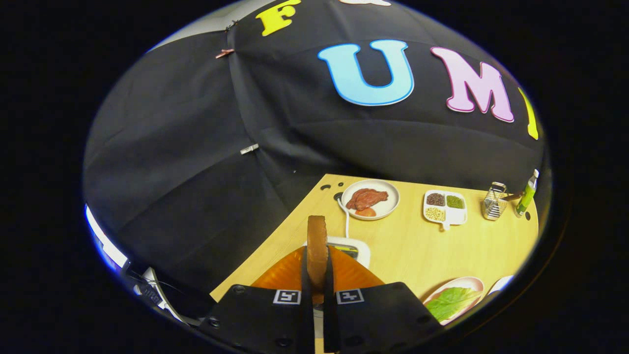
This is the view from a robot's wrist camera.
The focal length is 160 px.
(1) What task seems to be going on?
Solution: preparing food
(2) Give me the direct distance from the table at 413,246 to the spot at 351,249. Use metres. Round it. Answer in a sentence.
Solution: Going straight from the table at 413,246 to the spot at 351,249 covers 0.24 m.
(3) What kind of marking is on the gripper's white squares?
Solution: fiducial
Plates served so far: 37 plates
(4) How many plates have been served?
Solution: 37 plates have been served so far.
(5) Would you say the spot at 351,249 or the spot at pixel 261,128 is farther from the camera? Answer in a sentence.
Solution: Of the spot at 351,249 and the spot at pixel 261,128, the camera is farther from the spot at pixel 261,128.
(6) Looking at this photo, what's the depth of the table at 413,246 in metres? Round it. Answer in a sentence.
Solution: From the lens, the table at 413,246 is about 0.35 m away.
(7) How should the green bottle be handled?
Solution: keep it upright
